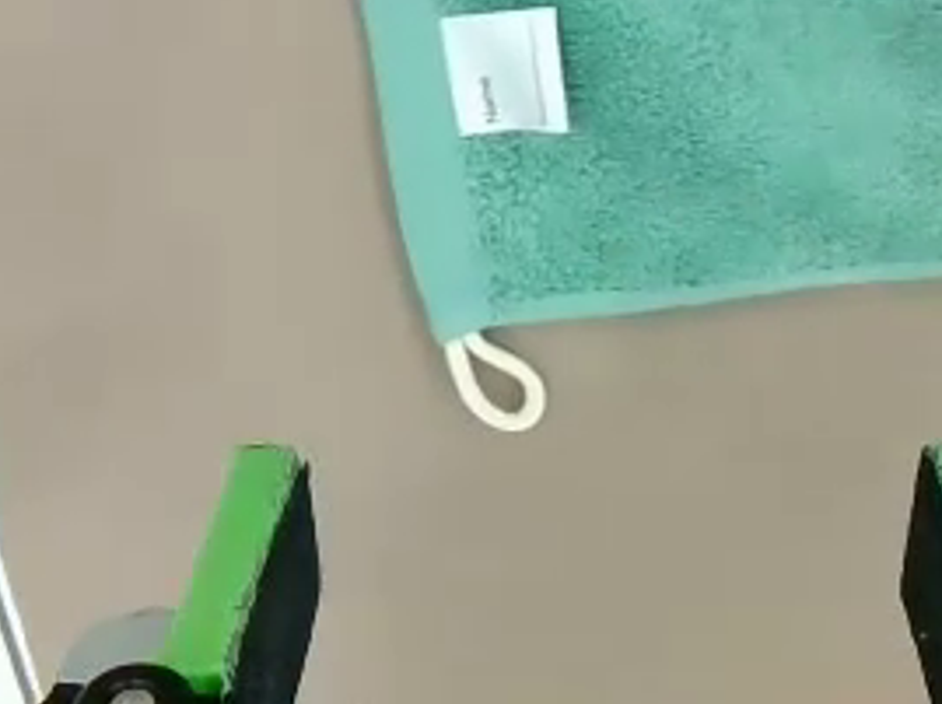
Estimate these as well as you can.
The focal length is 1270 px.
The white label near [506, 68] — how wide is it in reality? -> About 1.1 inches, judging by the image.
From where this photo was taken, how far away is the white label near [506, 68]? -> Depth: 12.6 inches.
